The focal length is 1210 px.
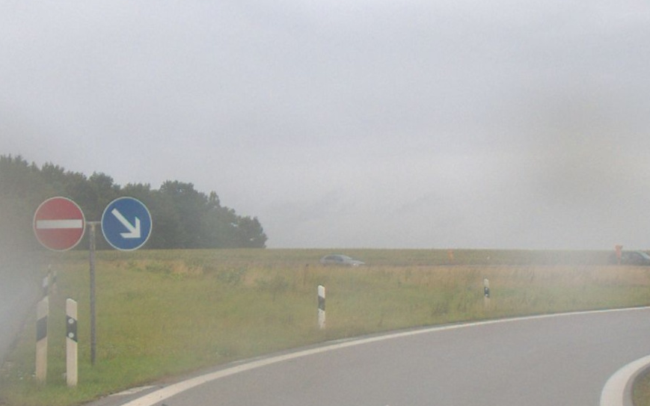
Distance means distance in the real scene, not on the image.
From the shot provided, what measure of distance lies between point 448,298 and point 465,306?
347 centimetres

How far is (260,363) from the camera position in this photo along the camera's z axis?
1807 cm

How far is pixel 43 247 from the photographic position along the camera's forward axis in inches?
677

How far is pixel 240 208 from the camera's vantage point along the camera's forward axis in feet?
57.6

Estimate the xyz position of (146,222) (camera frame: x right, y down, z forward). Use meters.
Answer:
(-2.60, 0.27, 17.50)

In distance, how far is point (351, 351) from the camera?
2085cm

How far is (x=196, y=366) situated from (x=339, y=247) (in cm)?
263

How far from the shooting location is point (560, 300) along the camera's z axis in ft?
133

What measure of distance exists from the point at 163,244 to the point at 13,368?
275cm

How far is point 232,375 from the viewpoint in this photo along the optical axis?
16343 millimetres

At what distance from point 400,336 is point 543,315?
30.6ft

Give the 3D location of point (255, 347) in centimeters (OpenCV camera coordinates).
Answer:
(-121, 238, 2080)

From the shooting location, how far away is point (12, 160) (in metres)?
17.0

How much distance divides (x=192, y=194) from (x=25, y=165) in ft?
7.92

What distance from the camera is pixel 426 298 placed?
37.7 m

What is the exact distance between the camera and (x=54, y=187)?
683 inches

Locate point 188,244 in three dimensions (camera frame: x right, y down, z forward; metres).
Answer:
(-1.99, 0.57, 17.49)

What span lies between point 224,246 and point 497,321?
1385 cm
